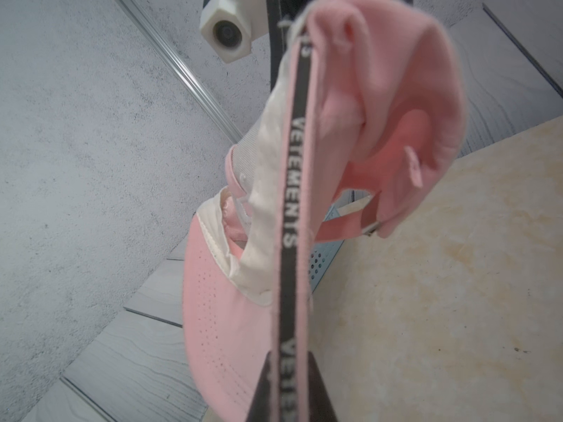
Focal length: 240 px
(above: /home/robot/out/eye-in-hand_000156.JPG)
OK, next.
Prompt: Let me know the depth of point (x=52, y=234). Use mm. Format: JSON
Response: {"result_mm": 419}

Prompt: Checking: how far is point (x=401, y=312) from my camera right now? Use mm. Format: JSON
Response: {"result_mm": 325}

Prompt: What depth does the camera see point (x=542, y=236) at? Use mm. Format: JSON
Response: {"result_mm": 282}

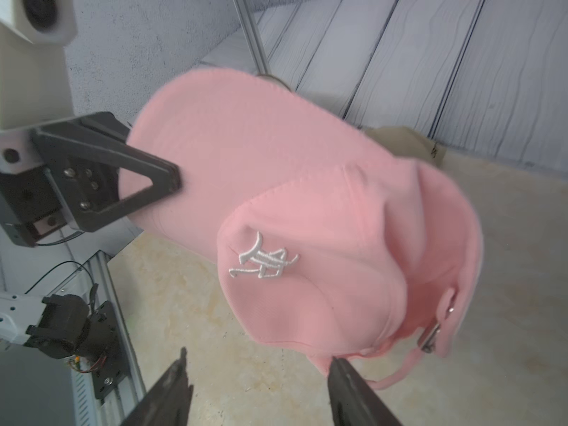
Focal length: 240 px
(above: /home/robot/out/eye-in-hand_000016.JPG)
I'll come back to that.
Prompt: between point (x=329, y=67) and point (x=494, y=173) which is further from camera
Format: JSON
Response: {"result": "point (x=329, y=67)"}

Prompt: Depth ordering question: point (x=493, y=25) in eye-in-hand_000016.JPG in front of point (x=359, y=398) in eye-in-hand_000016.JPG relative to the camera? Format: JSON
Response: {"result": false}

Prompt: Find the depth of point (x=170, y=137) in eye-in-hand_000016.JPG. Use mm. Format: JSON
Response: {"result_mm": 139}

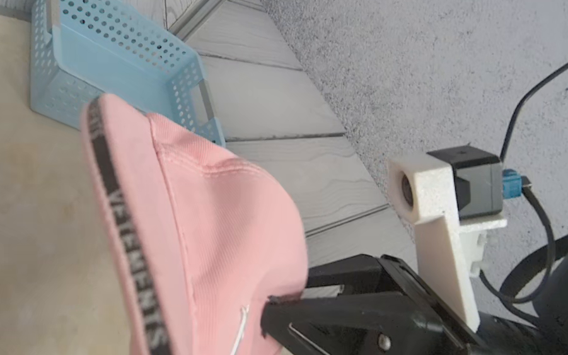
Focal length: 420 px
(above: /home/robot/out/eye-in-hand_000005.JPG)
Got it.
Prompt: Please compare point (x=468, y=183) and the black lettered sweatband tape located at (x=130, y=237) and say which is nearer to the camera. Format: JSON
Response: {"result": "black lettered sweatband tape located at (x=130, y=237)"}

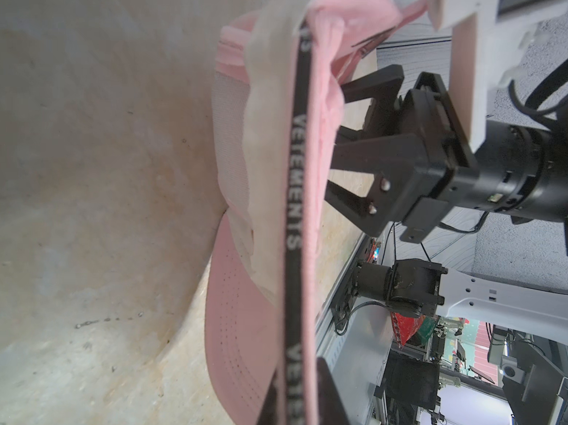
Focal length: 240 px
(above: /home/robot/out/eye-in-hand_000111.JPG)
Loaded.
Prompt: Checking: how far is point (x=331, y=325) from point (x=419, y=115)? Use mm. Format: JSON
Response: {"result_mm": 349}

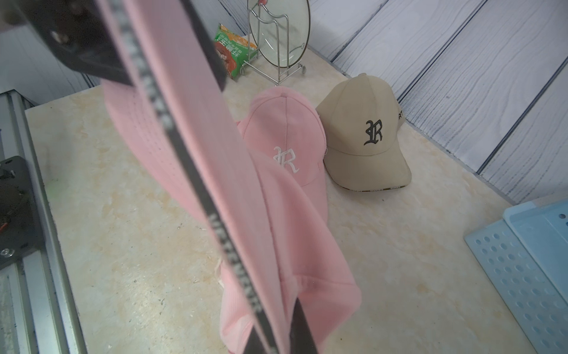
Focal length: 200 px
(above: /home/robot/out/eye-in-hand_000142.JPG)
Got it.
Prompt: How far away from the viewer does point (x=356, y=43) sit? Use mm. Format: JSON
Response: {"result_mm": 506}

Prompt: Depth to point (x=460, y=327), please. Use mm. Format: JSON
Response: {"result_mm": 282}

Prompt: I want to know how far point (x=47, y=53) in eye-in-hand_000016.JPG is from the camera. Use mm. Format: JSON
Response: {"result_mm": 137}

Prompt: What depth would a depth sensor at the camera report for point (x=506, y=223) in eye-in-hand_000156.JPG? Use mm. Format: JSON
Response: {"result_mm": 323}

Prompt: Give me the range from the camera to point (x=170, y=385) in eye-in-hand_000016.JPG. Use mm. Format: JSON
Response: {"result_mm": 66}

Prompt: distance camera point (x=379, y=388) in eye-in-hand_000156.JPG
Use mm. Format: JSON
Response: {"result_mm": 271}

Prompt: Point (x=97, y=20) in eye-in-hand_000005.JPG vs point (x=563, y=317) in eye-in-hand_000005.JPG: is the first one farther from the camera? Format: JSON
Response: {"result": true}

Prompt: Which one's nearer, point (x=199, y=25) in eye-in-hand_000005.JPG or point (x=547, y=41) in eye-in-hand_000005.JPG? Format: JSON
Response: {"result": "point (x=547, y=41) in eye-in-hand_000005.JPG"}

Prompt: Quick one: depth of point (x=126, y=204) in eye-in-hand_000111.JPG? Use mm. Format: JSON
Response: {"result_mm": 150}

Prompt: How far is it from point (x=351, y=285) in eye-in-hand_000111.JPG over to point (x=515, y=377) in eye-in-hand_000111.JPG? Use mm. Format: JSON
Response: {"result_mm": 582}

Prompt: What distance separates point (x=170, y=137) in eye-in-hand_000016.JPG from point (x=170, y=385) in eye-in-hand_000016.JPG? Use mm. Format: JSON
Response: {"result_mm": 121}

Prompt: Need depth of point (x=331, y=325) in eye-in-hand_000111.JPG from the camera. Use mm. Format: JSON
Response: {"result_mm": 400}

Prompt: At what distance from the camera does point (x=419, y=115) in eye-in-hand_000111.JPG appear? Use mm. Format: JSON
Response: {"result_mm": 137}

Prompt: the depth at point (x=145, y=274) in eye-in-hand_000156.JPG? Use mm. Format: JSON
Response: {"result_mm": 499}

